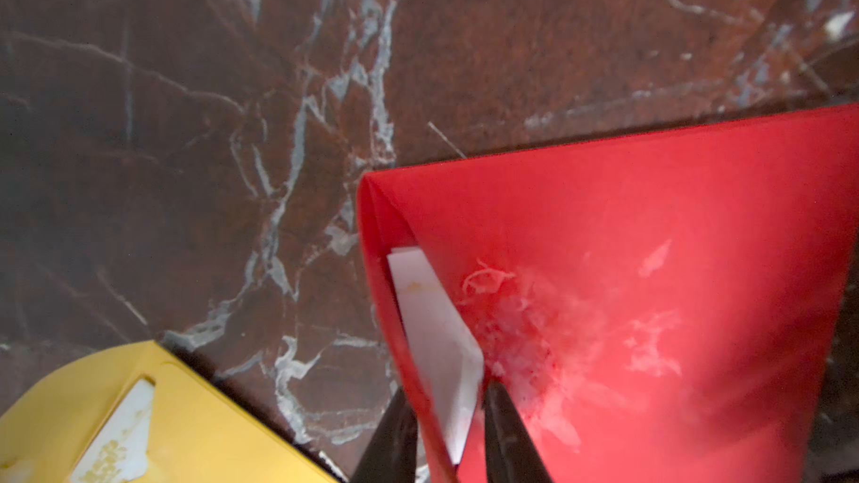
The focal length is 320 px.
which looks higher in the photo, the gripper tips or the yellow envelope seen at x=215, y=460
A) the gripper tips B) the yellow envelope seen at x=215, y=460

A

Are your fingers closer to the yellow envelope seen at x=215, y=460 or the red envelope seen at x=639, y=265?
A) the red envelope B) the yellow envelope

A

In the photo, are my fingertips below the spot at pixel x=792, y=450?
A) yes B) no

B

